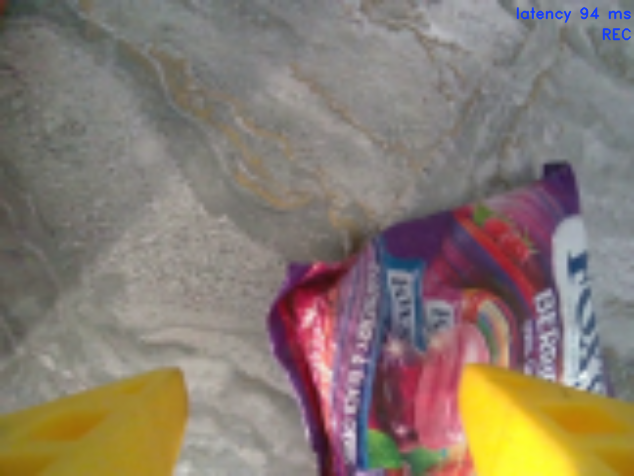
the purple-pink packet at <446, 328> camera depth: 13.6 centimeters.
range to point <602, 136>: 20.7 centimeters.
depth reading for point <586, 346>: 16.3 centimeters.
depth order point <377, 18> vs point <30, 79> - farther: Point <377, 18>.
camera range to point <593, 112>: 20.5 centimeters.
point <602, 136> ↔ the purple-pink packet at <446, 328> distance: 15.6 centimeters.
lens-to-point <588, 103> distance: 20.4 centimeters.
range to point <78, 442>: 6.0 centimeters.
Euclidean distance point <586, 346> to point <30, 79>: 24.7 centimeters.
